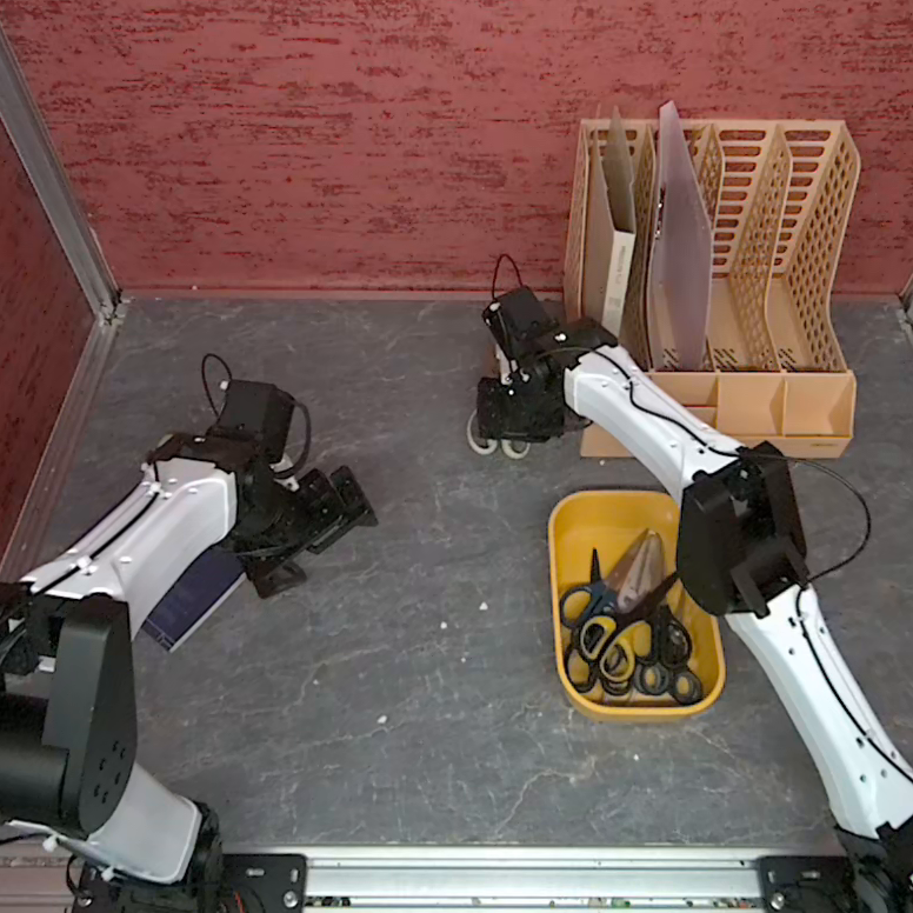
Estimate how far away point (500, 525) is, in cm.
100.0
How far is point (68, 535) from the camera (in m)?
0.989
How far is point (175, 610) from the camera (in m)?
0.923
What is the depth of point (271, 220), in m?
1.171
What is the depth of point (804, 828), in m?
0.803
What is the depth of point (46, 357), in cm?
111.9
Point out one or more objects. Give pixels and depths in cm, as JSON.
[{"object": "translucent purple document folder", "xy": [681, 324], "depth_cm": 119.0}, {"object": "aluminium base rail", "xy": [404, 898], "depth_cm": 77.2}]
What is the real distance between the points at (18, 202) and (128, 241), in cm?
17.1
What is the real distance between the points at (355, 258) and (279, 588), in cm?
54.6
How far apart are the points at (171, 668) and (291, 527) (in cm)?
25.1
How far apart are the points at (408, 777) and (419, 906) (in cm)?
10.7
